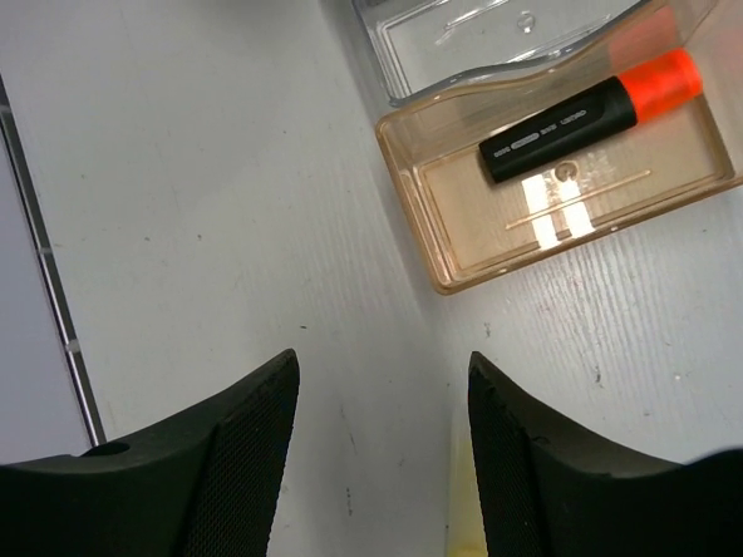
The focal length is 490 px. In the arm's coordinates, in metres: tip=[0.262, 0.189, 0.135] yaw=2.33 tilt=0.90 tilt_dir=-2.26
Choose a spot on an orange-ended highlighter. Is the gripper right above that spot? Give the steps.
Orange-ended highlighter: at (657, 87)
Going straight down, the gripper lands at: (425, 340)
Offset right in the picture ≈ 0.111 m
Offset up in the picture ≈ 0.123 m
Picture right, in the arm's axes = (cos(yaw), sin(yaw)) = (cos(2.33), sin(2.33)) = (-0.688, 0.725)
Picture up, in the arm's axes = (-sin(yaw), cos(yaw)) = (-0.725, -0.688)
Move = offset right × picture right + offset up × picture up = 0.111 × (-0.688, 0.725) + 0.123 × (-0.725, -0.688) = (-0.166, -0.004) m
Goal = tip + move = (0.262, 0.189) + (-0.166, -0.004) = (0.096, 0.185) m
Length of the move = √((-0.166)² + (-0.004)²) = 0.166 m
Lined up (within 0.02 m)? 0.166 ≥ 0.02, so no
